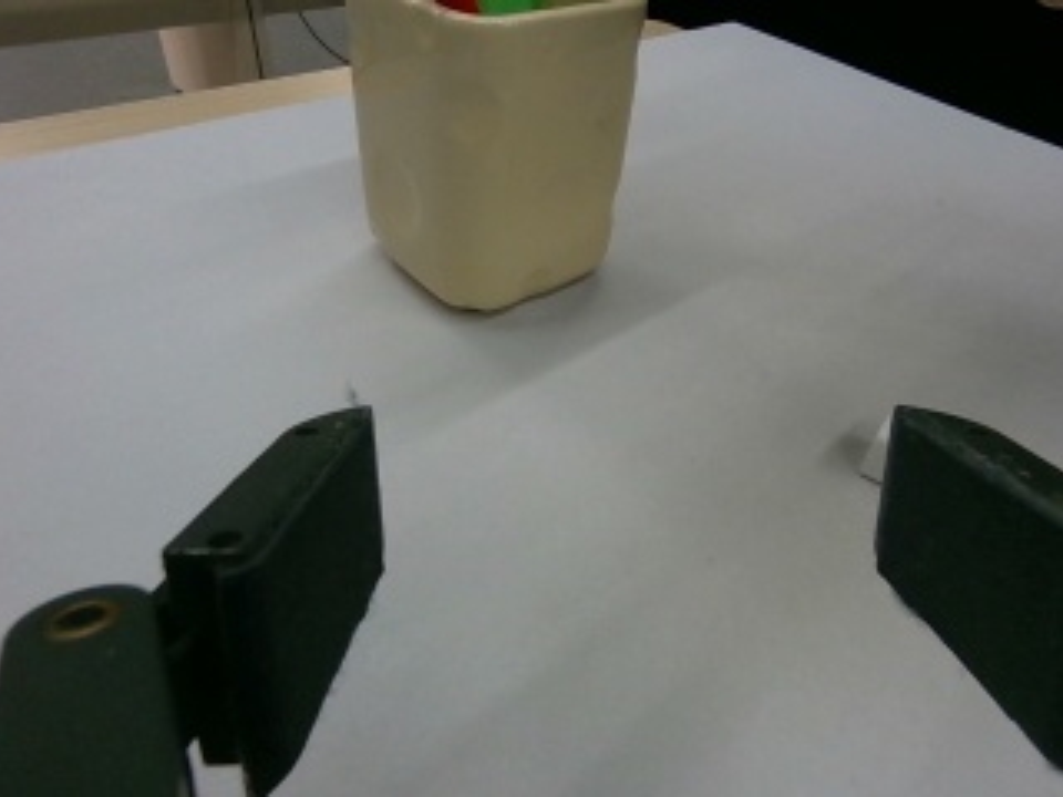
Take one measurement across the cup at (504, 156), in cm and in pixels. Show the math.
True span ~ 9.9 cm
Edge pixels: (360, 156), (622, 156)
Apparent span = 622 - 360 = 262 px
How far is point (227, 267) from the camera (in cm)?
29.6
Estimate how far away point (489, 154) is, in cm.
23.1
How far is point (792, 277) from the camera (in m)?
0.334
